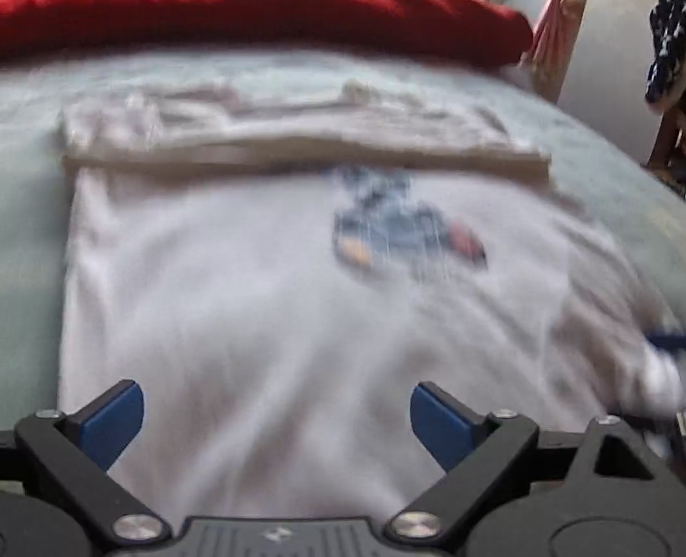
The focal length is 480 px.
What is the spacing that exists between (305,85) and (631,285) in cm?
42.8

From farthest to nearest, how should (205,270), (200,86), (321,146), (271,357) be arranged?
(200,86) > (321,146) > (205,270) > (271,357)

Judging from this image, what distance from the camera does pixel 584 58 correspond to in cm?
172.3

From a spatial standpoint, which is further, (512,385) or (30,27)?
(30,27)

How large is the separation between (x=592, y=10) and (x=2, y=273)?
7.272 feet

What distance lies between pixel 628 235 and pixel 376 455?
37.6 cm

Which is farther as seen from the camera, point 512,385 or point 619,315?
point 619,315

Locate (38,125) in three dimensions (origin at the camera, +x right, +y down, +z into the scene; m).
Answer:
(-0.278, -0.144, 0.359)

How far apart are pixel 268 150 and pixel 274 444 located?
232 mm

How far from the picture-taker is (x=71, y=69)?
0.511m

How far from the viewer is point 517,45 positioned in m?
1.004

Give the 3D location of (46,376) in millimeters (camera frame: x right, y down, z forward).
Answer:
(-122, 42, 168)

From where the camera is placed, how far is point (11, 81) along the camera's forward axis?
1.506 ft

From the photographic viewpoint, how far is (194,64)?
56.2cm

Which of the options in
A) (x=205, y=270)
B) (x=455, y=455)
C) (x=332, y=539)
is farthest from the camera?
(x=205, y=270)

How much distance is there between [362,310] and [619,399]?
0.160 metres

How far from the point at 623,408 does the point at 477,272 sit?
123 millimetres

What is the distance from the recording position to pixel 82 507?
6.0cm

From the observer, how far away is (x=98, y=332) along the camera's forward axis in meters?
0.188

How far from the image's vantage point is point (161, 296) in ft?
0.714

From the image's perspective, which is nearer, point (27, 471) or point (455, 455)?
point (27, 471)

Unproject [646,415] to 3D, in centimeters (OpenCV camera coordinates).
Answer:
(18.0, 7.8, 22.9)

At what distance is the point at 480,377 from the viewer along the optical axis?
22.0 centimetres
